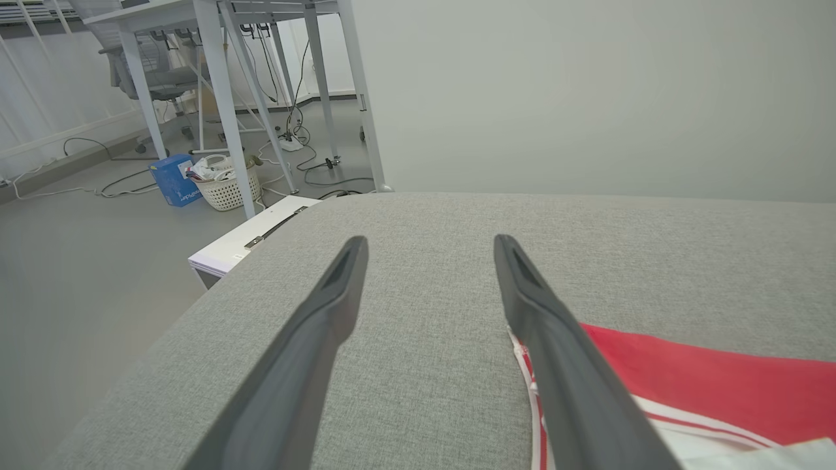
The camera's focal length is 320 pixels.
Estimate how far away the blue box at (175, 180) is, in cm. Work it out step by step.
True size ~ 22.8 cm
Edges: (167, 157), (184, 204)
Size in pixels = sqrt((184 - 167)**2 + (204 - 157)**2) = 50 px
Depth = focal length * true size / size in pixels = 320 * 22.8 / 50 = 145.9 cm
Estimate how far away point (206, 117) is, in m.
2.38
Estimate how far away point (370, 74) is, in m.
0.64
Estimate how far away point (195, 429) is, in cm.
21.5
